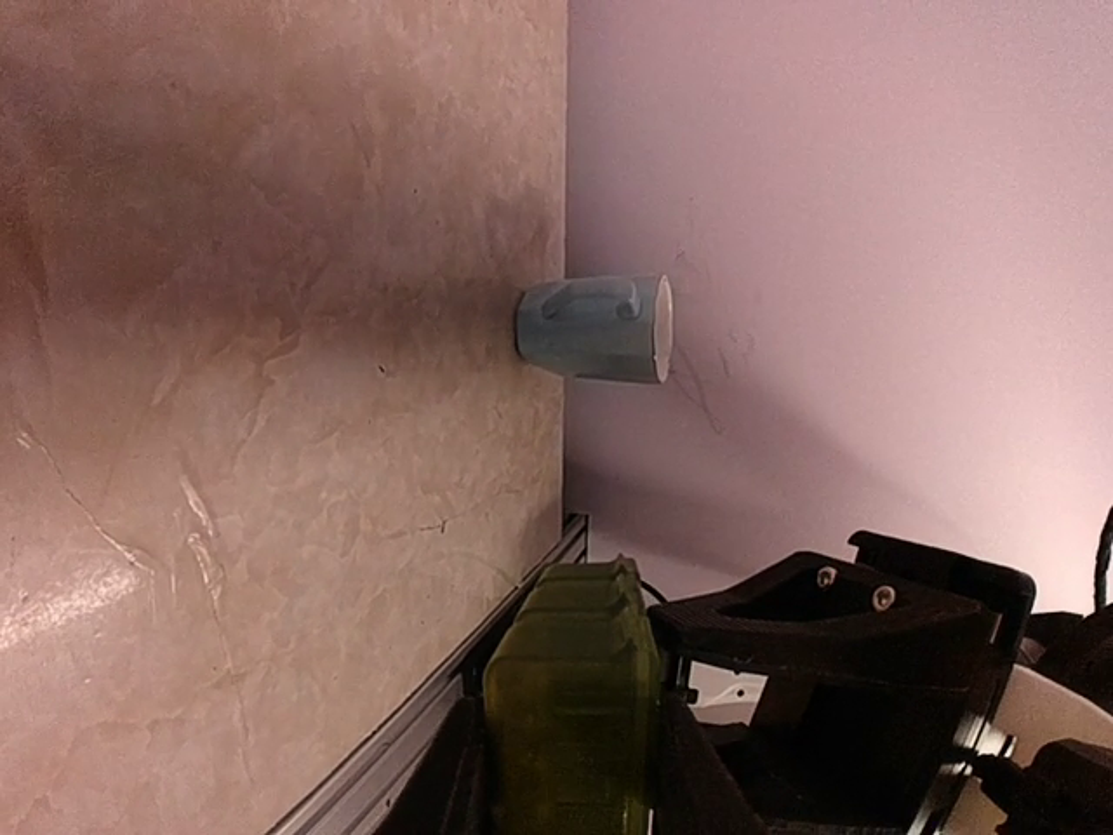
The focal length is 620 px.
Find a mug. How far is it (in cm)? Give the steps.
Position in the image: (604, 326)
Edges: (594, 277), (594, 378)
Size in the image = 378 - 277 = 101 px
Real size ≈ 7.4 cm
Depth = focal length × real size / size in the image = 620 × 7.4 / 101 = 45.4 cm
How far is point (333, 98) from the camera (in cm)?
24.4
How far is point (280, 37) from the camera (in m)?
0.204
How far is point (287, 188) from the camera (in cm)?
22.7
